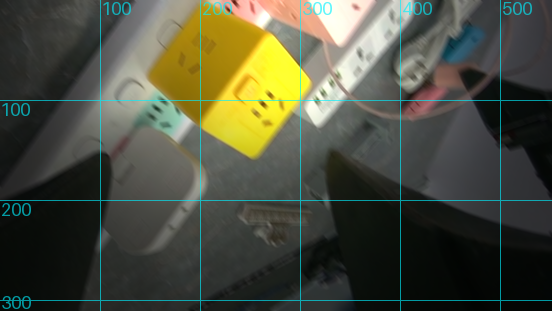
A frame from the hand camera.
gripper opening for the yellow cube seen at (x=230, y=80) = 5.7 centimeters
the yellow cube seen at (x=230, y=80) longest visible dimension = 8.1 centimeters
